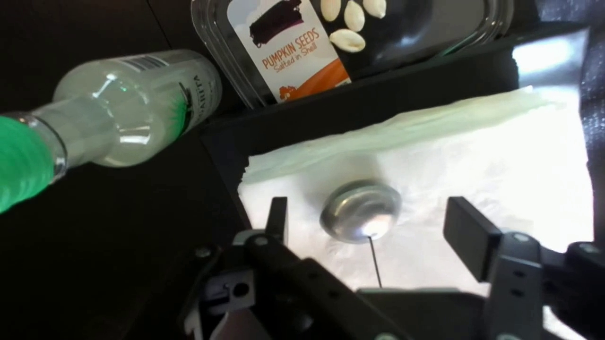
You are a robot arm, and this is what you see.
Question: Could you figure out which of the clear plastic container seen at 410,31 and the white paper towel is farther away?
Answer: the clear plastic container

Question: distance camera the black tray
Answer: 0.190 meters

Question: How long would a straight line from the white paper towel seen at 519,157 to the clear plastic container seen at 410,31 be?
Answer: 0.103 meters

